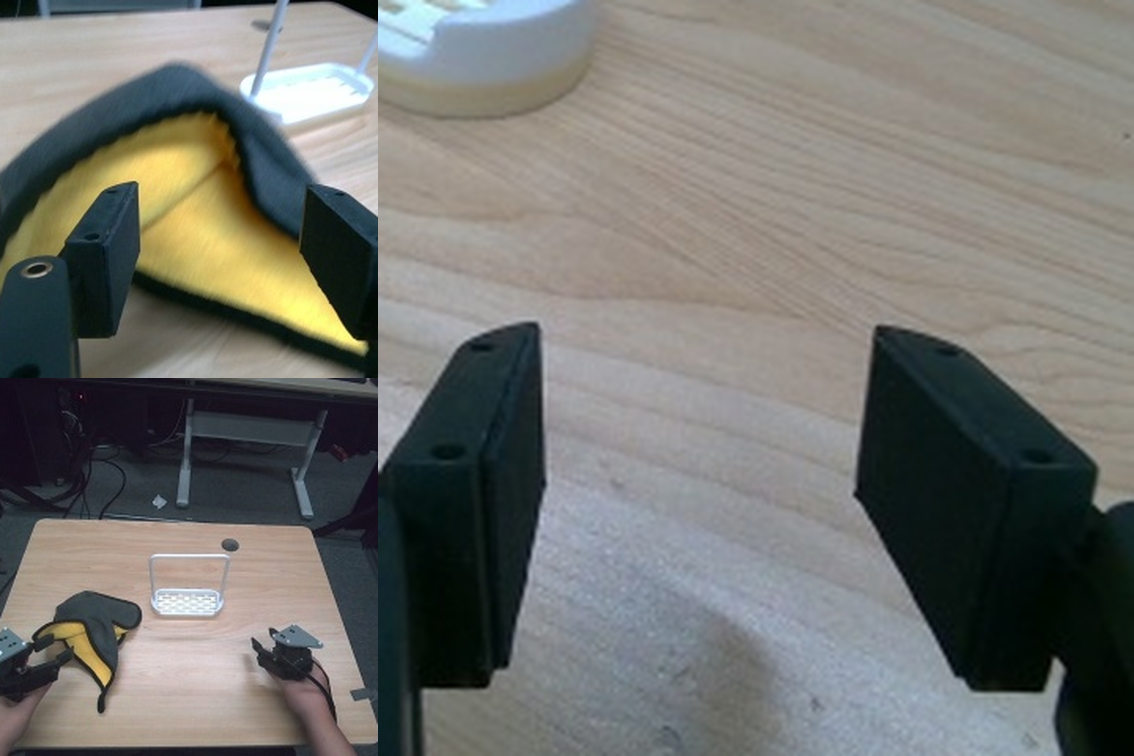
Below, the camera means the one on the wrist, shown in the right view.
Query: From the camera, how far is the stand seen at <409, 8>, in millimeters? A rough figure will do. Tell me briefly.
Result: Roughly 186 millimetres.
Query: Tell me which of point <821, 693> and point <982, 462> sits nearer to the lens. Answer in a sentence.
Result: Point <982, 462> is closer.
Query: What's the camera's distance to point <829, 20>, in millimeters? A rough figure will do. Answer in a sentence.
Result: That's 248 millimetres.
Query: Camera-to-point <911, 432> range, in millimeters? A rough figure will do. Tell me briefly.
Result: About 93 millimetres from the camera.
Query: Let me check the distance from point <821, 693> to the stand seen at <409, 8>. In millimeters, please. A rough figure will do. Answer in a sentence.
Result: They're about 177 millimetres apart.
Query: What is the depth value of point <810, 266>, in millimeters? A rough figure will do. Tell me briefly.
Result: About 181 millimetres from the camera.
